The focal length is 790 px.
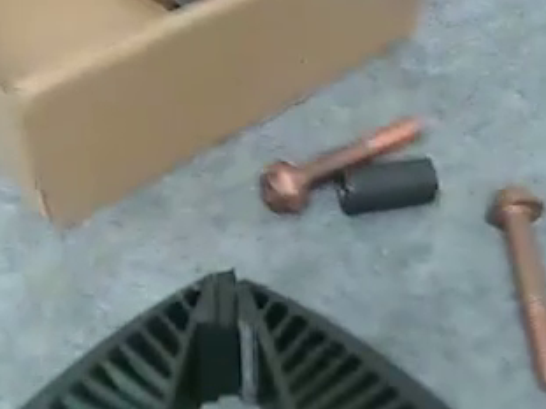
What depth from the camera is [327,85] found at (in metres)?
0.341

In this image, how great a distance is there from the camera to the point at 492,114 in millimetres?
332

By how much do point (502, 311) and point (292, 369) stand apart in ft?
0.583

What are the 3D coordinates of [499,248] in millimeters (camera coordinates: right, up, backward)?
(82, -16, -287)

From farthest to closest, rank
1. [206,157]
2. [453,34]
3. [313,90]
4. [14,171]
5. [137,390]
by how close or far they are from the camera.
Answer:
1. [453,34]
2. [313,90]
3. [206,157]
4. [14,171]
5. [137,390]

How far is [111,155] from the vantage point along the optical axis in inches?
10.97

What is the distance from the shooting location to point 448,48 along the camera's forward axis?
14.13 inches

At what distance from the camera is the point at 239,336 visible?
0.118 meters

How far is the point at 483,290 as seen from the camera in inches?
10.86

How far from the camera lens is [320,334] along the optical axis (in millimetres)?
115

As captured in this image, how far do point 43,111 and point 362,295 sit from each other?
12.1 centimetres

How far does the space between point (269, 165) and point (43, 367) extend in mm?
102

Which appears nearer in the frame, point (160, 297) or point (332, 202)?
point (160, 297)

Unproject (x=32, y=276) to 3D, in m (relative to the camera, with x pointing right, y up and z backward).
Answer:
(-0.082, -0.024, -0.274)

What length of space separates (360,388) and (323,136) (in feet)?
0.733

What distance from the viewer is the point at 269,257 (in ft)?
0.926

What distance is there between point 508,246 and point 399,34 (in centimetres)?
11.7

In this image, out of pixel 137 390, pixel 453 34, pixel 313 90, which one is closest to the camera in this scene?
pixel 137 390

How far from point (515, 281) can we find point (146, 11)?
0.676 ft

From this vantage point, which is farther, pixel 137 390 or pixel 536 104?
pixel 536 104

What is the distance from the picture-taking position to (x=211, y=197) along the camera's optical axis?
299mm

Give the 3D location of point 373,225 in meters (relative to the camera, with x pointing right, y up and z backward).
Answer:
(0.037, -0.008, -0.292)

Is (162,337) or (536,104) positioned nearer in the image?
(162,337)
